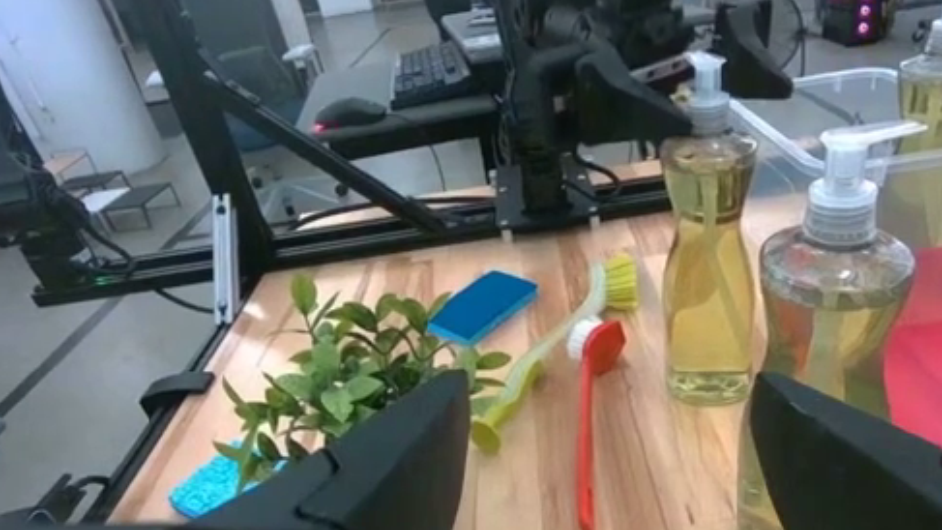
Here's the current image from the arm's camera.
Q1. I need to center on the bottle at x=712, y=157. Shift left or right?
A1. right

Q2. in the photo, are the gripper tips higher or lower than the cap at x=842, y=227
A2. lower

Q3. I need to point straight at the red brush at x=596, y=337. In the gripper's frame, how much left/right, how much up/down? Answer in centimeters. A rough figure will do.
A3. 3 cm to the right / 17 cm down

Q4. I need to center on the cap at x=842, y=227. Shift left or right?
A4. right

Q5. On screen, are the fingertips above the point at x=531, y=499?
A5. yes

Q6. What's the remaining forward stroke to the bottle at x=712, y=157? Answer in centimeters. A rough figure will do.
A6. ~28 cm

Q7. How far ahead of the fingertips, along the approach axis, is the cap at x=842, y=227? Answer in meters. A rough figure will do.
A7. ~0.15 m

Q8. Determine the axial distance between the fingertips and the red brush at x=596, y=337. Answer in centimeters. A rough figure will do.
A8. ~38 cm

